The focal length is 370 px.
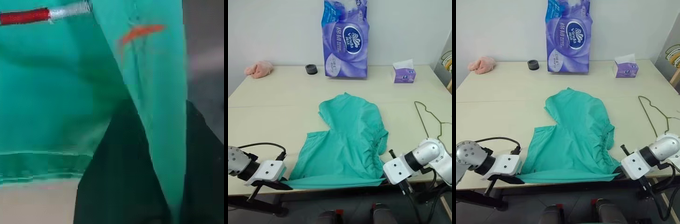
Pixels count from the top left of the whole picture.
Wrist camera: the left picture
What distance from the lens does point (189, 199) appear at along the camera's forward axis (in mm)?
62

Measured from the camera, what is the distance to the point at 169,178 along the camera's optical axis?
0.066 meters

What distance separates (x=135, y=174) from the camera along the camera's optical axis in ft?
0.210

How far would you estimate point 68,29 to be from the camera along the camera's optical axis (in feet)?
0.328

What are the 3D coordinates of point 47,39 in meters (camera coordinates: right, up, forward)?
(-0.018, 0.020, 0.101)

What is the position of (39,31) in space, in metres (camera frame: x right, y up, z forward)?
(-0.020, 0.022, 0.101)

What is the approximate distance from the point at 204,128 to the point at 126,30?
0.078ft

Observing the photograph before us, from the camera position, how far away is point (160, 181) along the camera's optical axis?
0.065 m

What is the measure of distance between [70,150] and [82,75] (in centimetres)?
2.0

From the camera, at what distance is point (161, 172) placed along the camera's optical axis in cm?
6.6

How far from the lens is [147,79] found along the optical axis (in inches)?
2.55

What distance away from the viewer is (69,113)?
0.100m

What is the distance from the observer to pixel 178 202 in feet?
0.213

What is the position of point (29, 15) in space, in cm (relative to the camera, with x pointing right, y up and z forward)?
(-2.2, 2.6, 9.9)
